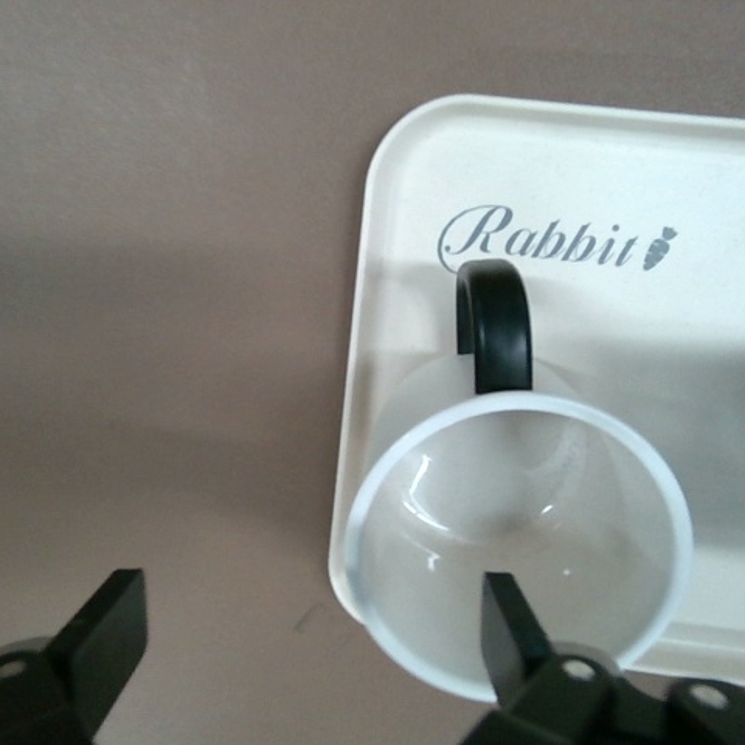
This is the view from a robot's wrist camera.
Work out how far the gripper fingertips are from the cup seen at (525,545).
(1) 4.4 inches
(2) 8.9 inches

(1) 4.4 inches

